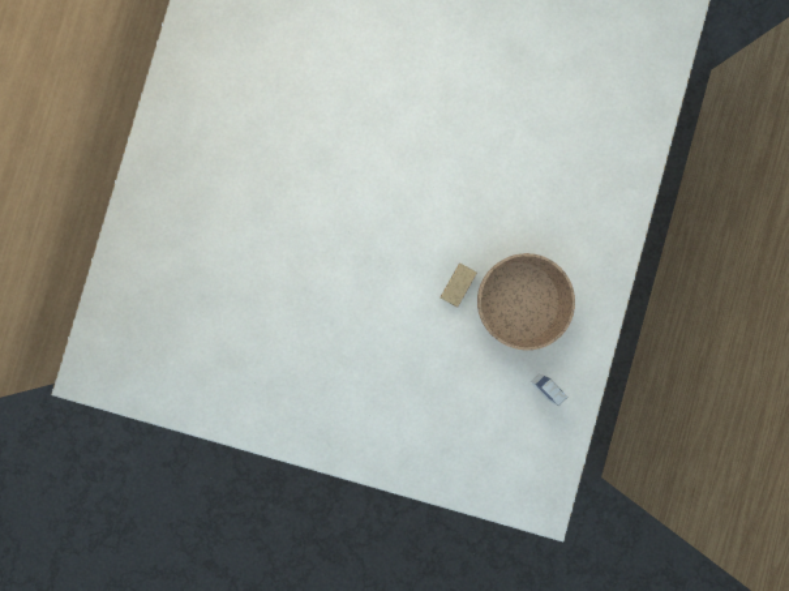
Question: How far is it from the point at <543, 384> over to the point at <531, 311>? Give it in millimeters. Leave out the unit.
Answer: 100

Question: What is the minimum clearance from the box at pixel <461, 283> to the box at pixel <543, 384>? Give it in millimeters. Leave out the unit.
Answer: 134

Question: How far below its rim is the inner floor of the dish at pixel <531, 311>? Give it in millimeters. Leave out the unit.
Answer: 43

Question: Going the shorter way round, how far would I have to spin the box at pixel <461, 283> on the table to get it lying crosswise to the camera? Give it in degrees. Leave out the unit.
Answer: 60

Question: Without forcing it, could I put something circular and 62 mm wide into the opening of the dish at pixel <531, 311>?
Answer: Yes.

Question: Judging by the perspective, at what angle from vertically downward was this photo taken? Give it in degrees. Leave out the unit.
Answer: 2

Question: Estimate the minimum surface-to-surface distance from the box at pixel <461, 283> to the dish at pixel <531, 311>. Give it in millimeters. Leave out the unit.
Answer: 10

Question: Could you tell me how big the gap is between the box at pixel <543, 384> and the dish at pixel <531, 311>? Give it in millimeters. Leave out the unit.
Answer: 37

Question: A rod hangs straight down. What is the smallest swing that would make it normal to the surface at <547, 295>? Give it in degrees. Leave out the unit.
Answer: 0

